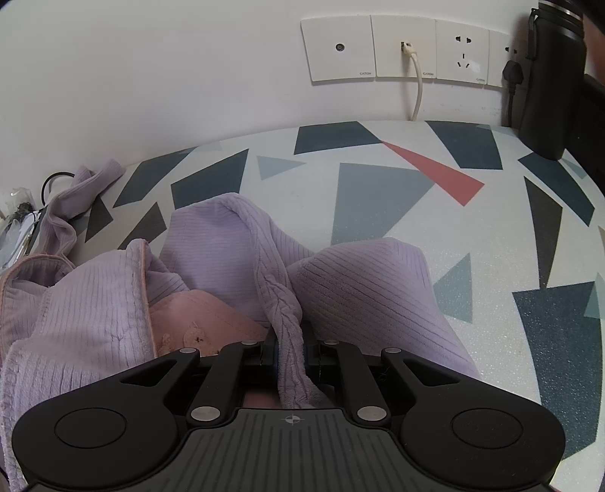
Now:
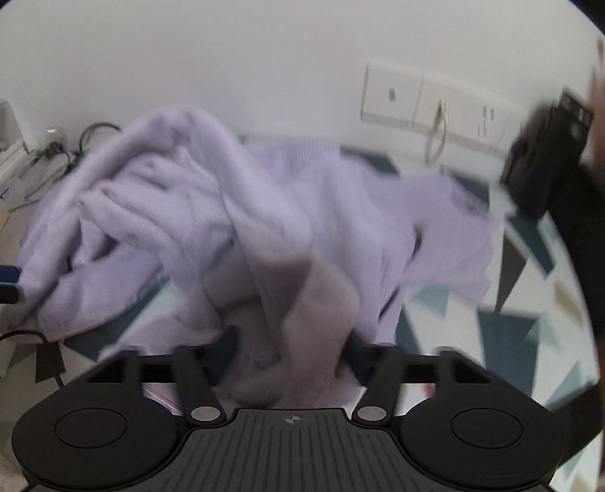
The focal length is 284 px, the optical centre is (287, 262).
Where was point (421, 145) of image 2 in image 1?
[395, 98]
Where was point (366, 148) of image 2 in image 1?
[332, 124]
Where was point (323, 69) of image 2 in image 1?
[251, 44]
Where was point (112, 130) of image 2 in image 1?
[67, 178]
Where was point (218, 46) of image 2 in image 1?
[135, 59]
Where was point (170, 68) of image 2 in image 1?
[98, 98]
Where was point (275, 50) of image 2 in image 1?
[192, 41]
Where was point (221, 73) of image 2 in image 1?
[146, 86]
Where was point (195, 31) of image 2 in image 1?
[109, 52]
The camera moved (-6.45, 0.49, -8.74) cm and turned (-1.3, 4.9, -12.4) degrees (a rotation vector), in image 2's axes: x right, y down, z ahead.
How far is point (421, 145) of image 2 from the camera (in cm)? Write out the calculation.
In image 1: (395, 98)
Lens distortion: too large to triangulate
Depth ≈ 42.6 cm
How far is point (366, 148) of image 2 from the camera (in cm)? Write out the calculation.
In image 1: (332, 124)
Lens distortion: too large to triangulate
Depth ≈ 45.7 cm
